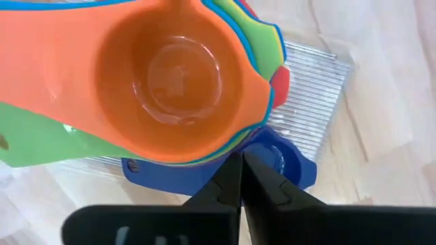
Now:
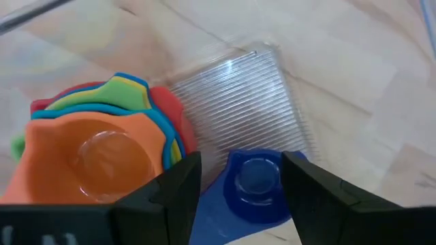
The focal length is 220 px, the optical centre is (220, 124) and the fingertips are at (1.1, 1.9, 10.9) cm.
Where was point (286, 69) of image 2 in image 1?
[346, 92]
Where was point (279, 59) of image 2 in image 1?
[350, 80]
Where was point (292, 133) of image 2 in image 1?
[310, 143]
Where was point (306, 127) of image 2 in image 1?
[322, 146]
